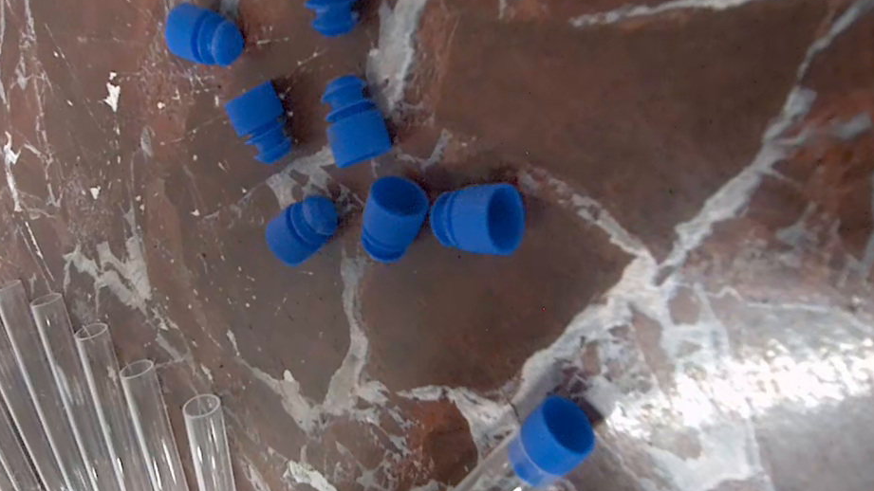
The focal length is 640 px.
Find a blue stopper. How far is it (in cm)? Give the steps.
Location: (477, 215)
Edge pixels: (431, 219), (525, 219)
Span in the image = 525 − 431 = 94 px
Real span ≈ 2.2 cm
Distance = focal length × real span ÷ span in the image = 640 × 2.2 ÷ 94 = 15.0 cm
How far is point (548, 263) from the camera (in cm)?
15.6
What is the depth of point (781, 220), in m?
0.123
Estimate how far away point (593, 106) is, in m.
0.138
